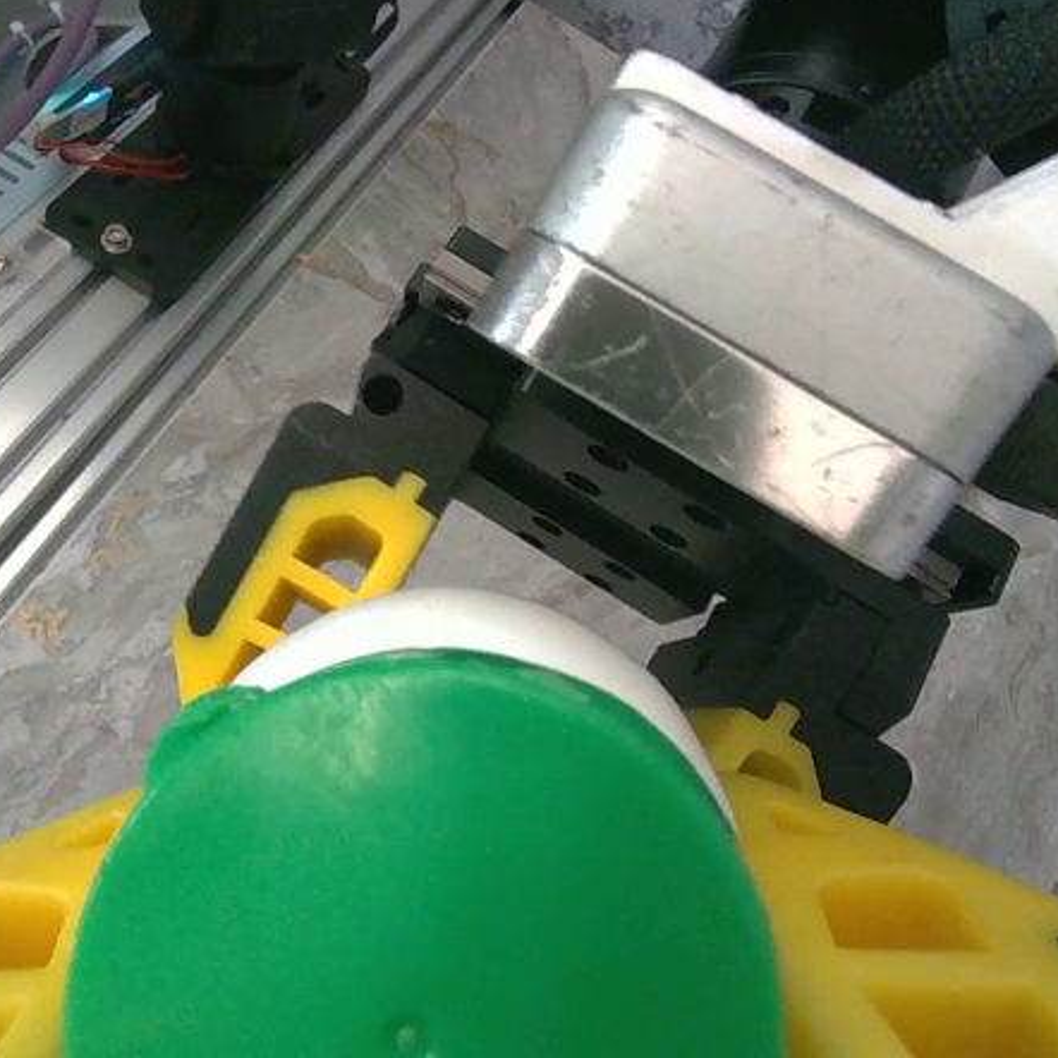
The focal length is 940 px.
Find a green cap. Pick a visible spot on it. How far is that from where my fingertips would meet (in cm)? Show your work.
Where the fingertips would meet: pixel (442, 838), depth ≈ 9.3 cm
Green cap: pixel (415, 853), depth ≈ 5.2 cm
Forward = object depth - fingertip depth = 5.2 - 9.3 = -4.1 cm
Right of the fingertips ≈ -0.2 cm
Down from the fingertips ≈ -1.5 cm
Distance = √(forward² + right² + down²) = √((-4.1)² + (-0.2)² + (-1.5)²) = 4.4 cm
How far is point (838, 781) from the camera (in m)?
0.128
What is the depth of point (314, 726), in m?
0.055
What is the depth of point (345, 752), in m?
0.054
